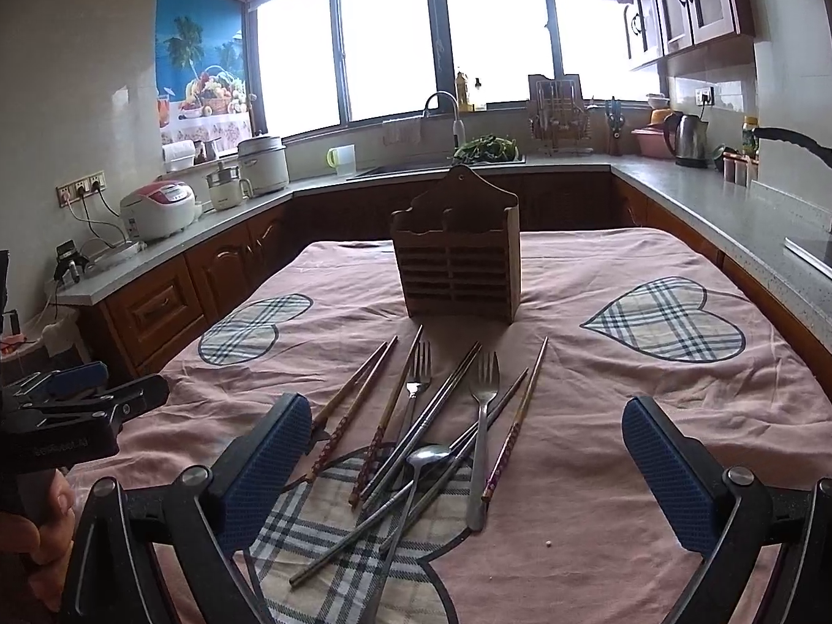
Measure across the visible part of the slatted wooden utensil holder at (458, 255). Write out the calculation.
Actual size ≈ 18.9 cm
Edges: (455, 166), (455, 314)
Size in pixels = 314 - 166 = 148 px
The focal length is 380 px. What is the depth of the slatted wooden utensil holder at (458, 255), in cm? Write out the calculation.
Depth = focal length · actual size / size in pixels = 380 · 18.9 / 148 = 48.5 cm
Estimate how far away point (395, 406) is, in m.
0.334
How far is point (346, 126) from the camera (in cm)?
215.3
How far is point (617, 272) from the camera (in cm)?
54.8
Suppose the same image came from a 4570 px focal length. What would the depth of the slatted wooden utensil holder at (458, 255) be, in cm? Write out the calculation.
Depth = focal length · actual size / size in pixels = 4570 · 18.9 / 148 = 583.6 cm
